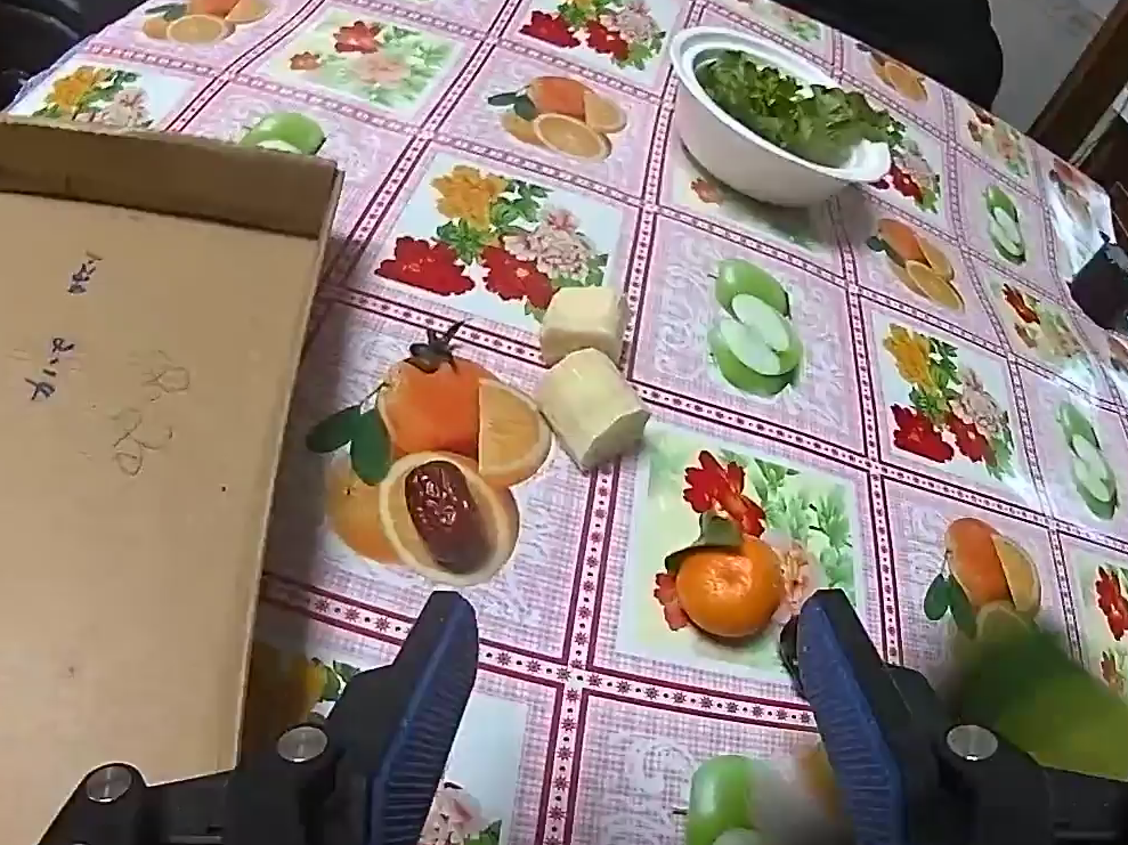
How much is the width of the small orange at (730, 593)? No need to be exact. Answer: I'd put it at 3 cm.
